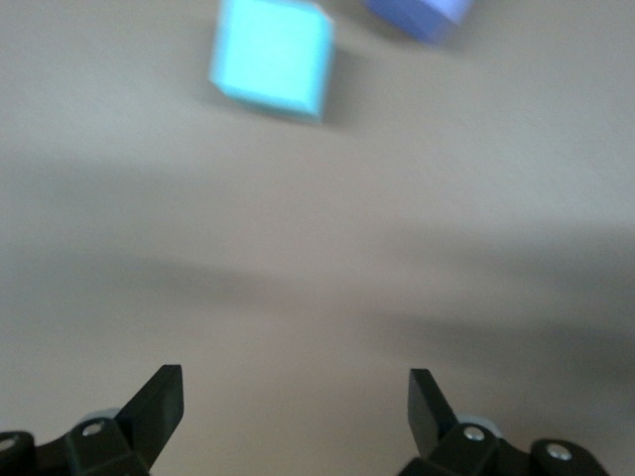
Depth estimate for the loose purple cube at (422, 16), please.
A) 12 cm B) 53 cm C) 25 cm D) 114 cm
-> C
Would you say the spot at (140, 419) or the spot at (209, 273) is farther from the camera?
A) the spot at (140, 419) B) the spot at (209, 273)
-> B
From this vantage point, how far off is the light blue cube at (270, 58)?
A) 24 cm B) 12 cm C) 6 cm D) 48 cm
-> A
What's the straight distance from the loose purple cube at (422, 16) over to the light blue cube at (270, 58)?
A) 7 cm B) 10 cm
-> B
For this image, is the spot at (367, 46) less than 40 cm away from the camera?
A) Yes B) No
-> A
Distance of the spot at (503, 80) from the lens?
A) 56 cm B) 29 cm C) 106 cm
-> B
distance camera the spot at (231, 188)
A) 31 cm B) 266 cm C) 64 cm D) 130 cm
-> A
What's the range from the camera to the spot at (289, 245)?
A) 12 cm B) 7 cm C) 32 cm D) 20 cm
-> C
